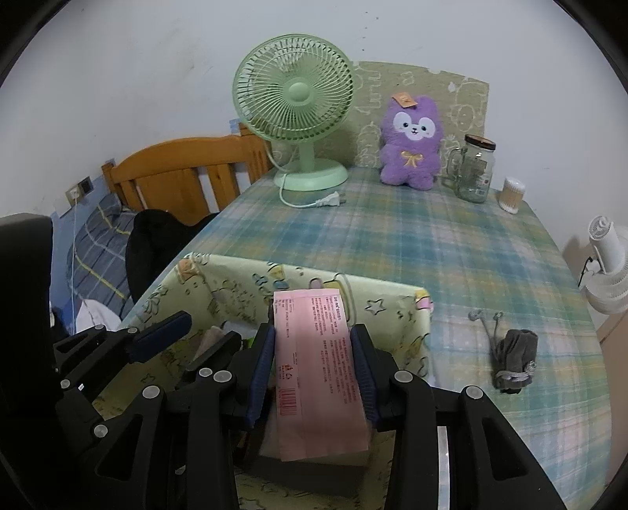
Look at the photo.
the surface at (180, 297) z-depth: 18.5cm.
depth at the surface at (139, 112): 59.6cm.
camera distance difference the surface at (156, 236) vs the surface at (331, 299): 53.4cm.
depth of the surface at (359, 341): 10.5cm.
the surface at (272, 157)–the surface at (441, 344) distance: 62.6cm.
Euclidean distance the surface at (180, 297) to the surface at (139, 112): 92.8cm.
